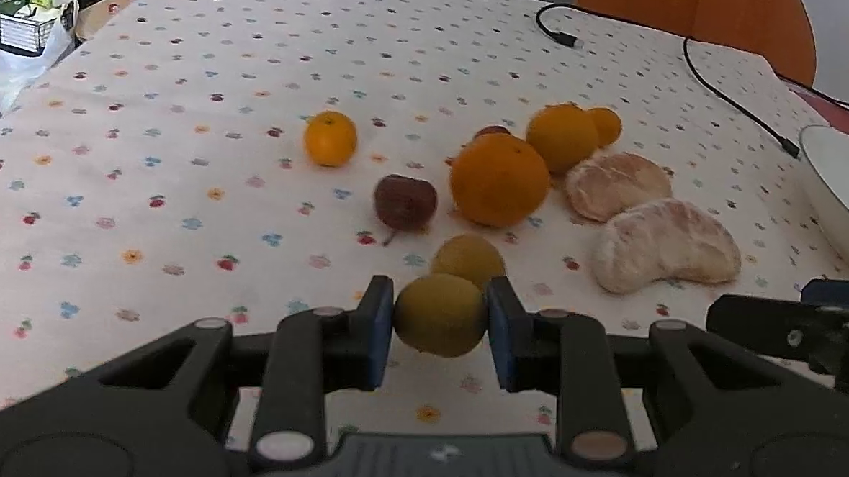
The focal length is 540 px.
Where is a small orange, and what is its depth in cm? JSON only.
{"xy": [330, 138], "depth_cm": 23.8}
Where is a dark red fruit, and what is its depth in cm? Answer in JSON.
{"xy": [406, 201], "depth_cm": 21.4}
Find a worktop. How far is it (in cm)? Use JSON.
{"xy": [161, 129], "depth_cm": 23.8}
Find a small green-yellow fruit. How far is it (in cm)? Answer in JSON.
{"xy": [440, 316], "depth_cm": 13.4}
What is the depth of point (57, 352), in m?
0.133
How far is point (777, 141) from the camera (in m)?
0.410
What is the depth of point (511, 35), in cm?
44.7
